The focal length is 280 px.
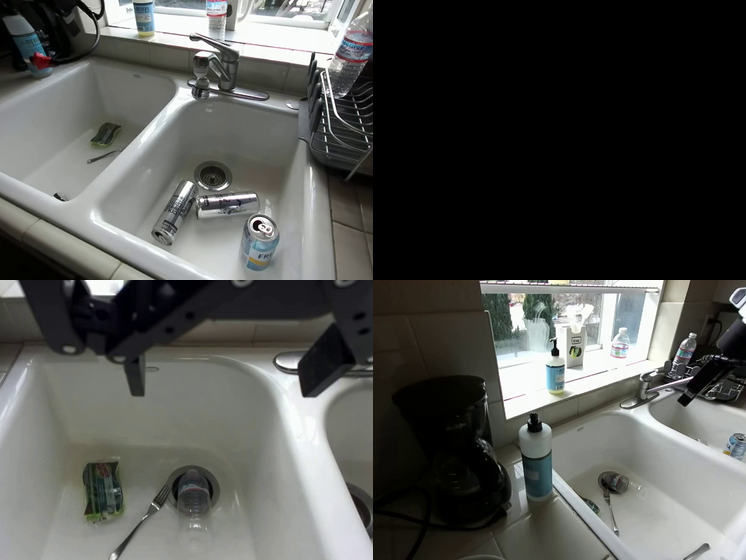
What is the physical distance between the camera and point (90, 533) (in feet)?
1.18

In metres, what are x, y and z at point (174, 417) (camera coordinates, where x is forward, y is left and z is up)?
(0.425, 0.018, 0.004)

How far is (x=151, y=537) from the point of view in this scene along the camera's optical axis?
36.1 cm

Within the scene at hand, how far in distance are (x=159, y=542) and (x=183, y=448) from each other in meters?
0.15

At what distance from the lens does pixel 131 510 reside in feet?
1.26

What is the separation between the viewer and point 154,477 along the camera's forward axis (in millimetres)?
419

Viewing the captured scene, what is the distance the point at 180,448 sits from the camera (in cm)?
45.5

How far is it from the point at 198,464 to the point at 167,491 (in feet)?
0.22

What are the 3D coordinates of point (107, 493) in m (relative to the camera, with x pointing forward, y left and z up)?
(0.384, 0.109, -0.101)

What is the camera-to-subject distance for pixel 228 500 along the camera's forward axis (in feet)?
1.32

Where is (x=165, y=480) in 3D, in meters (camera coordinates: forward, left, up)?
(0.416, 0.031, -0.089)

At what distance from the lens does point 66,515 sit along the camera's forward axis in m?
0.37

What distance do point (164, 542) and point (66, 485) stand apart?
163 mm

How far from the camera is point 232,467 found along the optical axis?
436mm

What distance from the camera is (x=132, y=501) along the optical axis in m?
0.39

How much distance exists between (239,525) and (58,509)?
245mm

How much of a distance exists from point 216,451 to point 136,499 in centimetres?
14.3

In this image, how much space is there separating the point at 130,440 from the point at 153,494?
98 mm
